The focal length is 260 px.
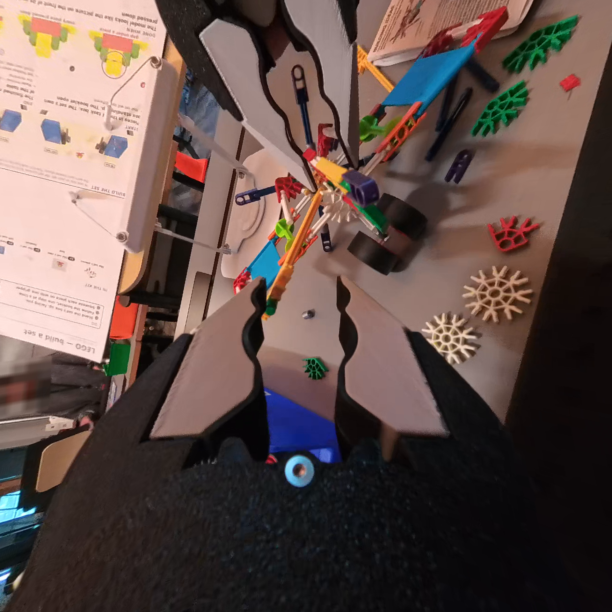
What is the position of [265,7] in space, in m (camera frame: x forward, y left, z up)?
(0.144, 0.023, 0.167)

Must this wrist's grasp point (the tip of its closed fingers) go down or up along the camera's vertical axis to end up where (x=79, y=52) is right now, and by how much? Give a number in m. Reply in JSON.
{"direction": "up", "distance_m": 0.276}

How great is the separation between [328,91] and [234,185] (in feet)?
1.359

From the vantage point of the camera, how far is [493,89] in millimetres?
191

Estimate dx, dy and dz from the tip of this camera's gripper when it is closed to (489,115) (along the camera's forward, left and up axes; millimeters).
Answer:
(36, -134, 124)

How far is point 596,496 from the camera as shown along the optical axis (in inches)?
4.77

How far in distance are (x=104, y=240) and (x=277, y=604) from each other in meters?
0.382

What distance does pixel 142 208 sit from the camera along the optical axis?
297 millimetres

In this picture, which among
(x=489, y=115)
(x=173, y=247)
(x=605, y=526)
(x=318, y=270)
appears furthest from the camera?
(x=173, y=247)

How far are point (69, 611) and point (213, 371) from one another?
0.048 meters

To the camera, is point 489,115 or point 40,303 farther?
point 40,303

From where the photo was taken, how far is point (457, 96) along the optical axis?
21.3 centimetres

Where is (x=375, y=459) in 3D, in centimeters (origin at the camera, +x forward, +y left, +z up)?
(5.6, -1.5, -3.3)

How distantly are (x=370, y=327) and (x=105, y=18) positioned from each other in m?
0.460

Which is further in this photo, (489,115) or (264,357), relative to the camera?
(264,357)

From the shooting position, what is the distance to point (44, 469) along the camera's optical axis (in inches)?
58.43

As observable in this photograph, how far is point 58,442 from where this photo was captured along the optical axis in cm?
151.1

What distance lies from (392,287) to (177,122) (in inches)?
13.15

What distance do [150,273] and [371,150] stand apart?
54.28 inches

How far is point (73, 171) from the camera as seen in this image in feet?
1.003

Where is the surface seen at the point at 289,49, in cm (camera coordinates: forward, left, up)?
(42.2, 2.8, 42.1)

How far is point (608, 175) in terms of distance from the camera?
13.2 cm

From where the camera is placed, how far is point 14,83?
302mm

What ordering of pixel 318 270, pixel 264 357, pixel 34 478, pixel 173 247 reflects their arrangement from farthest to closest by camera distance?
pixel 34 478, pixel 173 247, pixel 264 357, pixel 318 270

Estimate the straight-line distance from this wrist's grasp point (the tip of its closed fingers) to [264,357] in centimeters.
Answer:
24.0

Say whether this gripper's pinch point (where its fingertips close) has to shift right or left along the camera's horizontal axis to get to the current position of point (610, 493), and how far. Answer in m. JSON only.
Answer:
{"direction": "right", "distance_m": 0.140}

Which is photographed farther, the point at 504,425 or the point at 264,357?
the point at 264,357
